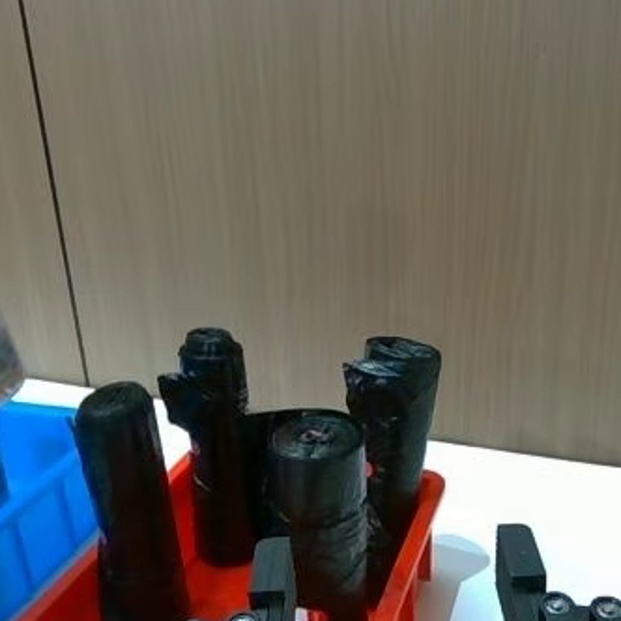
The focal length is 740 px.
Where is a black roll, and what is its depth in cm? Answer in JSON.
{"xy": [143, 584], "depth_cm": 38.8}
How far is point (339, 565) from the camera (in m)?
0.35
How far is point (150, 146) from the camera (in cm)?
64.6
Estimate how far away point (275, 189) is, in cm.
62.3
